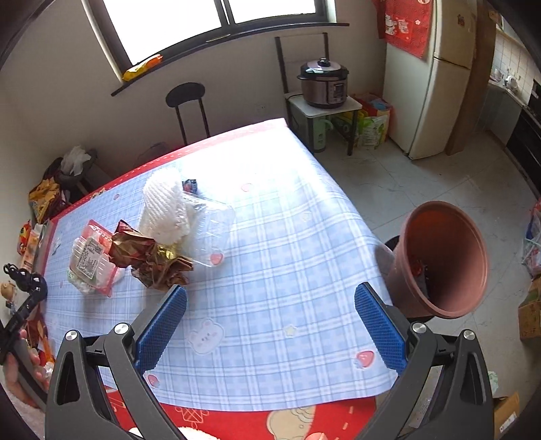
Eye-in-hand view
Tell me how far into the scene the surface at (219, 125) sits, measured from the camera. [cm]
Answer:
132 centimetres
Tell me how far into the scene the surface at (380, 194) sits, measured from the camera. [cm]
Answer:
121 centimetres
Tell me how far into the scene the surface at (252, 107) sits, measured from the camera. [cm]
Answer:
129 centimetres
